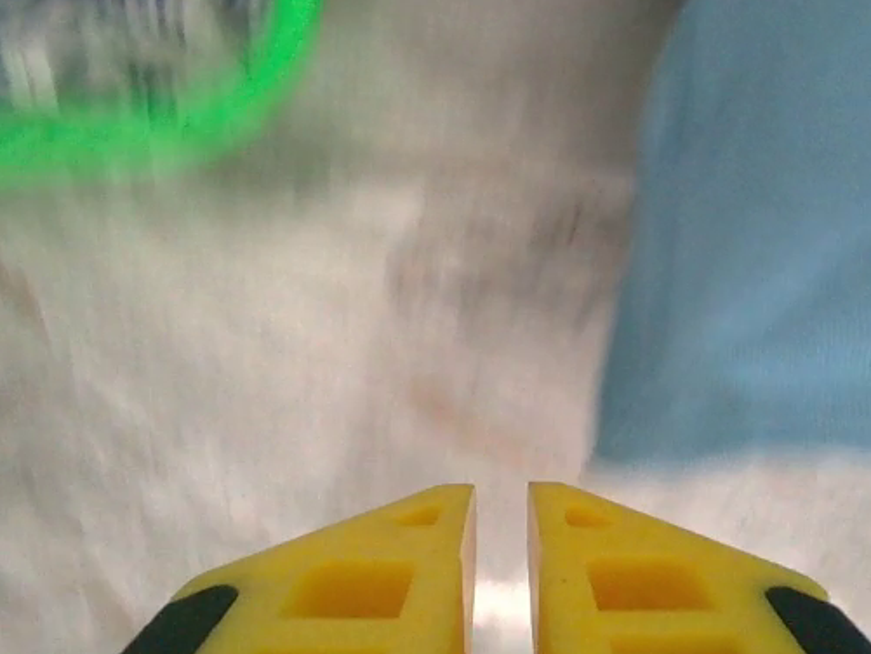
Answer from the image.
wrist-cam fingertip alignment to the green basket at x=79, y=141: 154 millimetres left, 5 millimetres up
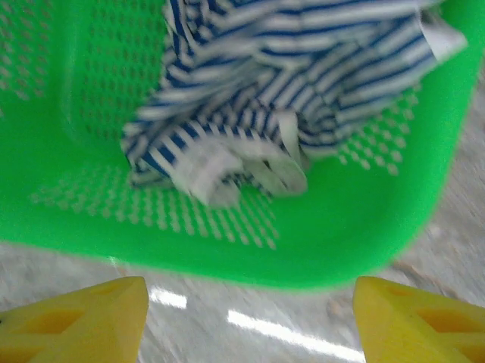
wrist-cam fingertip alignment to the green basket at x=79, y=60: 124 millimetres left, 60 millimetres up
